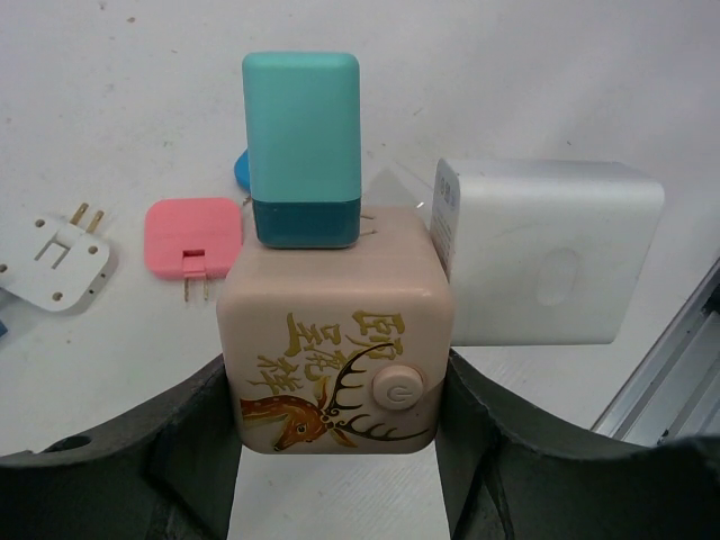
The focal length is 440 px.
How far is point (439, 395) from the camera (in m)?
0.11
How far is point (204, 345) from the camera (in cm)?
29.4
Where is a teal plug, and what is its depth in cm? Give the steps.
Position in the image: (300, 95)
Opposite edges: (300, 53), (306, 248)
Size in pixels = √((306 - 300)² + (248 - 53)²) = 195 px
True size ≈ 4.4 cm
Distance = focal length × true size / size in pixels = 440 × 4.4 / 195 = 9.9 cm
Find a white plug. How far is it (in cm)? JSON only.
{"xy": [53, 261], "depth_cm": 28.1}
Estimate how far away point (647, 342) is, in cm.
34.6
